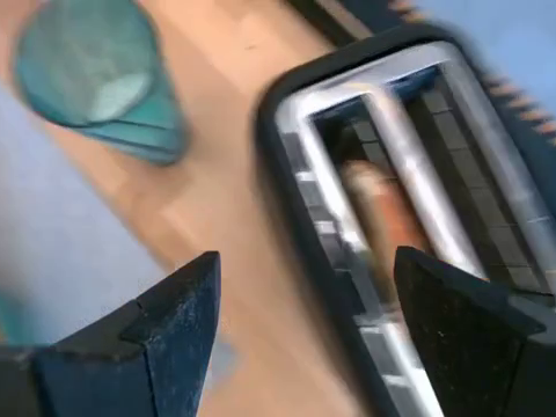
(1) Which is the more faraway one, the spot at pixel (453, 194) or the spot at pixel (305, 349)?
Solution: the spot at pixel (305, 349)
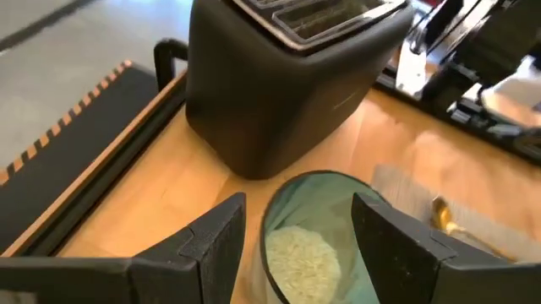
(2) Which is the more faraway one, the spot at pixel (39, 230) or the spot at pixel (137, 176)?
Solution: the spot at pixel (137, 176)
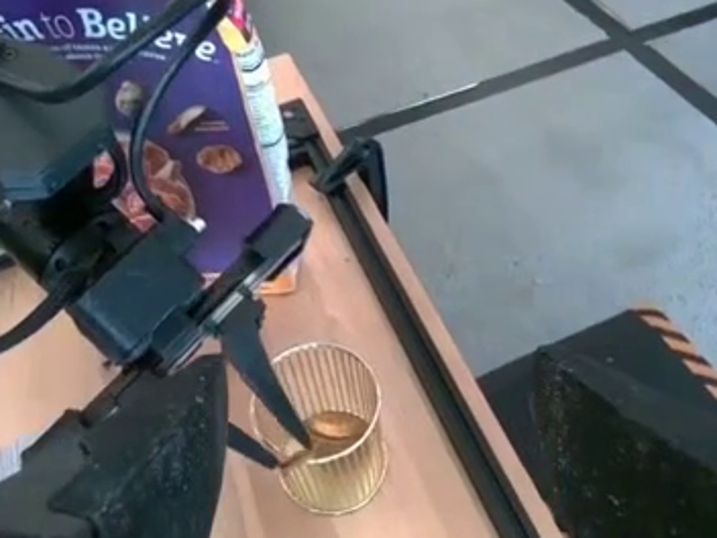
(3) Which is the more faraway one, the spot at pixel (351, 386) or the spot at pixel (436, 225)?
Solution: the spot at pixel (436, 225)
